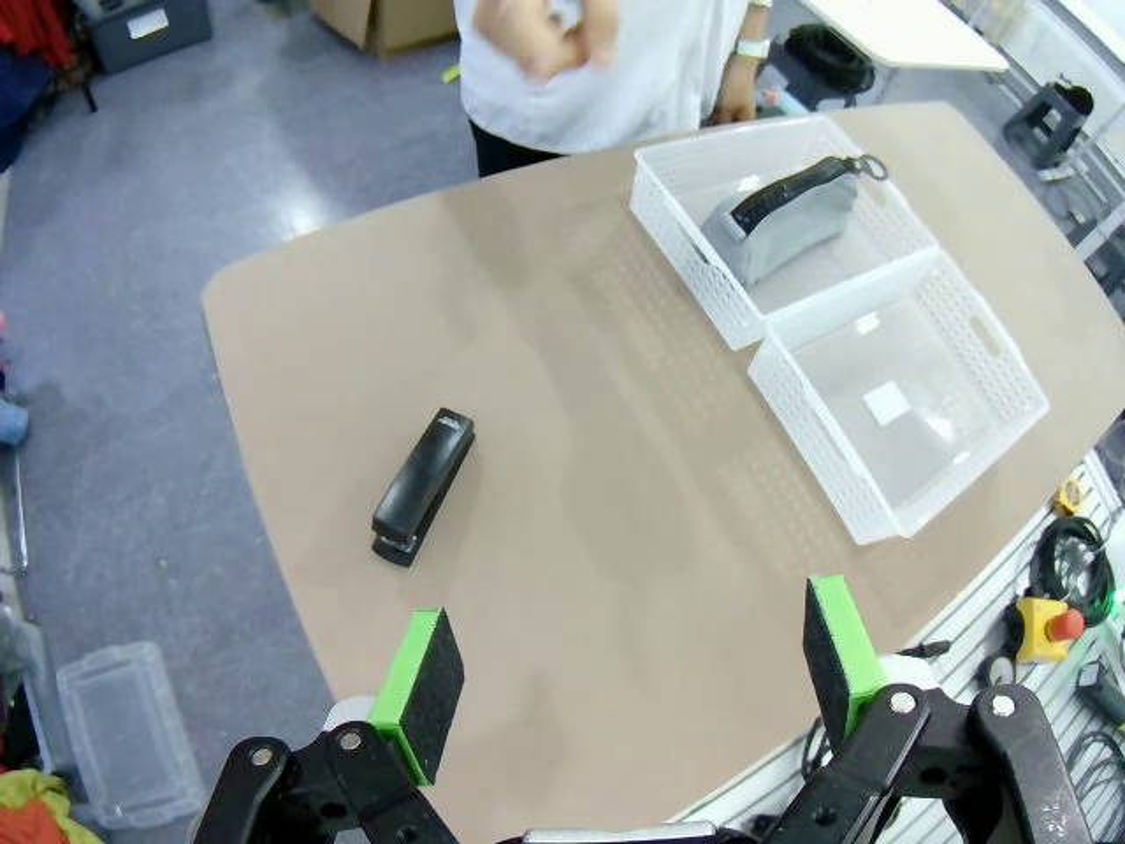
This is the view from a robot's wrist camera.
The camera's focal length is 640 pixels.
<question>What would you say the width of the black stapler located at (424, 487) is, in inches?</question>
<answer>1.4 inches</answer>
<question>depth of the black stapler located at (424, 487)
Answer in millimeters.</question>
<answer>436 millimeters</answer>
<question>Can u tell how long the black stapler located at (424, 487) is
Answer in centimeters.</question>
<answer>11.9 centimeters</answer>
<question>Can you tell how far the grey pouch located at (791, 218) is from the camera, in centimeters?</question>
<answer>59.9 centimeters</answer>
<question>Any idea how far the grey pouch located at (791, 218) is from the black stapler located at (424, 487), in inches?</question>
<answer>17.6 inches</answer>
